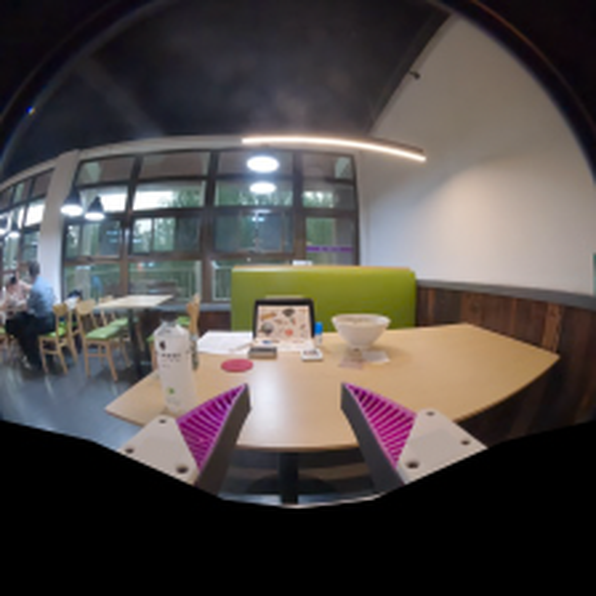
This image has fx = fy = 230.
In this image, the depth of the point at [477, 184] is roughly 34.9 in.
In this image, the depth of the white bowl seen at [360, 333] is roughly 28.3 in.
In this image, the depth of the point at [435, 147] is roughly 47.2 in.
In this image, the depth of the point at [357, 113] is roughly 81.1 in.
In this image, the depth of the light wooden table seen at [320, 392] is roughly 18.9 in.
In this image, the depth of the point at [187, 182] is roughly 109.7 in.
